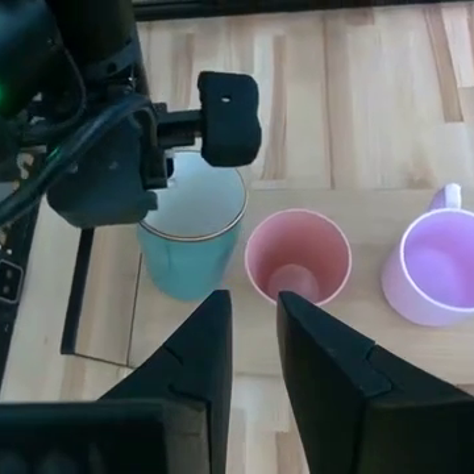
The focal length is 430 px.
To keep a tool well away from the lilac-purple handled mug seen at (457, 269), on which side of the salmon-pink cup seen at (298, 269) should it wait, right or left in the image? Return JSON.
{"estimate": "left"}
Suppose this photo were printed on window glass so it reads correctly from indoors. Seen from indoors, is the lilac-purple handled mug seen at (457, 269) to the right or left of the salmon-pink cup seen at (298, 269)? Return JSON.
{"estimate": "right"}
